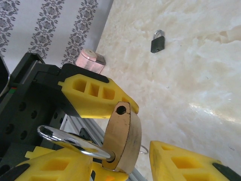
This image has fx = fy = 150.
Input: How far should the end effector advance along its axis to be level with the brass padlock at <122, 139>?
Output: About 0.007 metres
